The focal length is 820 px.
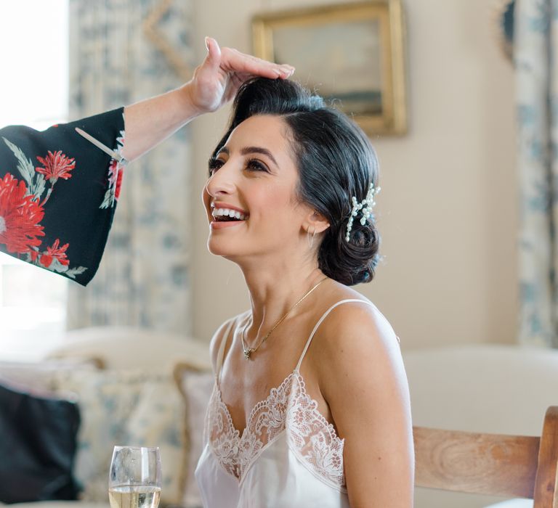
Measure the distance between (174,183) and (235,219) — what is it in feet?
7.30

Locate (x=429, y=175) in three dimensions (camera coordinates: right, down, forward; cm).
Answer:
(60, -31, 327)

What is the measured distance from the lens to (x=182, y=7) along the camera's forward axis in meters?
3.72

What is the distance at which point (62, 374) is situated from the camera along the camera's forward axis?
10.6 ft

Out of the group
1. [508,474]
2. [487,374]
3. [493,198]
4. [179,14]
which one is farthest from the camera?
[179,14]

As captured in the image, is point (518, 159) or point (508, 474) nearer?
point (508, 474)

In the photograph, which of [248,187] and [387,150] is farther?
[387,150]

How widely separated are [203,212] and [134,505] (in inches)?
107

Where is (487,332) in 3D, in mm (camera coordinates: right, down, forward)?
(807, 305, 3174)

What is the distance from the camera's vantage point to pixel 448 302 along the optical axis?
324 cm

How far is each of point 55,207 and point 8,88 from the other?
110 inches

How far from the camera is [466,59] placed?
3.21 meters

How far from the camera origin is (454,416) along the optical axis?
258 cm

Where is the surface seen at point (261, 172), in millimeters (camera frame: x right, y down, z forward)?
(-35, -159, 1600)

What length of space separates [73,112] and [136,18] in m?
0.53

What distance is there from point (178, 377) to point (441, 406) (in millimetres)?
1014

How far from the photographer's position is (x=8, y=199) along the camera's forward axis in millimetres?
1646

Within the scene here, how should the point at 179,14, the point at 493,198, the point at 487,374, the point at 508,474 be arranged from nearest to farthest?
the point at 508,474 → the point at 487,374 → the point at 493,198 → the point at 179,14

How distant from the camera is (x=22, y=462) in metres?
2.95

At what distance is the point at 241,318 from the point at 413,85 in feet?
5.81

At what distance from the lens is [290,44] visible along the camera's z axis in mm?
3477

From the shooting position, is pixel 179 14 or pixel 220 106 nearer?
pixel 220 106

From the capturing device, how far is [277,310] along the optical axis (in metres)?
1.65
